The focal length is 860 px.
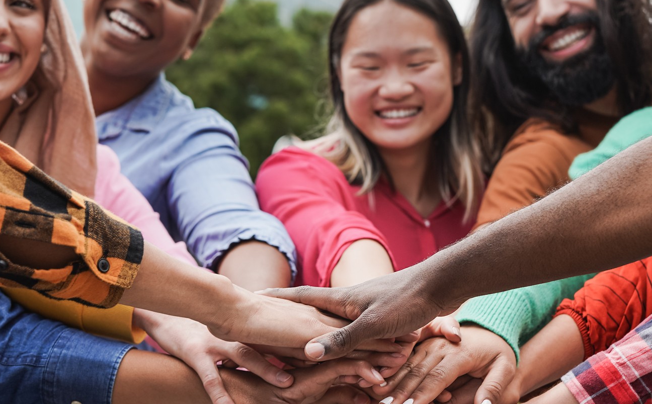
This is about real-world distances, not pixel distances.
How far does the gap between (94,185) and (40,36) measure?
510 mm

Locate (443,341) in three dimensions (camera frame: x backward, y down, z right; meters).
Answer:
(-2.39, 0.39, 0.33)

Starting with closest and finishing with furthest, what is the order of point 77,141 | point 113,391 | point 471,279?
point 471,279 → point 113,391 → point 77,141

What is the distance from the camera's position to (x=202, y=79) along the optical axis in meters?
21.7

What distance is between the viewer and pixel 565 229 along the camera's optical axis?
1.70 m

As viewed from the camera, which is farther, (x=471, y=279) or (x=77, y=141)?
(x=77, y=141)

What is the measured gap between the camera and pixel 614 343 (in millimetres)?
2173

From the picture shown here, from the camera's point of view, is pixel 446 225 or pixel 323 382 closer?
pixel 323 382

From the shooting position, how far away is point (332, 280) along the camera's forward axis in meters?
2.55

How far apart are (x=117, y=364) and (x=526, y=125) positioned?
1733mm

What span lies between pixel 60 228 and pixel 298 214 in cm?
113

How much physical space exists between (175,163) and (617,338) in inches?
65.1

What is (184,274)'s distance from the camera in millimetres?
2096

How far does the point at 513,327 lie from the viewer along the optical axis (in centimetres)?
235

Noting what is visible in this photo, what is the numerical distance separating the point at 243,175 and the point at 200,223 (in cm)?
34

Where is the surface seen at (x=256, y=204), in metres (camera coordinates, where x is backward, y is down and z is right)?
(-2.91, 0.01, -0.24)

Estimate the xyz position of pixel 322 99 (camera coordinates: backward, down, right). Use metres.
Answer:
(-3.68, -0.44, -0.02)

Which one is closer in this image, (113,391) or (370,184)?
(113,391)

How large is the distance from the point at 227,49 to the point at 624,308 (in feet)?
68.5

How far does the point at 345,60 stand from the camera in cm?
314

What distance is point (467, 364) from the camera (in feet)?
7.61

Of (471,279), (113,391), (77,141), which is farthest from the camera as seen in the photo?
(77,141)

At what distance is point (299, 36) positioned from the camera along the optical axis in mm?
23774
